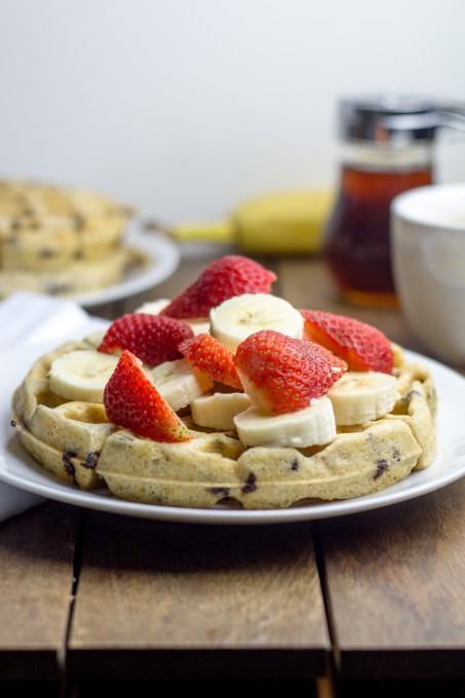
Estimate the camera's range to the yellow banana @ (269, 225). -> roughly 42.7 in
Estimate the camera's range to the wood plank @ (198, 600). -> roughly 24.1 in
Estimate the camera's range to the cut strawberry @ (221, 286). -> roughly 28.2 in
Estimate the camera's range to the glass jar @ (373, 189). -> roughly 37.9 in
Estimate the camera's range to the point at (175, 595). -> roughly 24.2 in
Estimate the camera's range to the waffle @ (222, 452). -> roughly 25.4 in
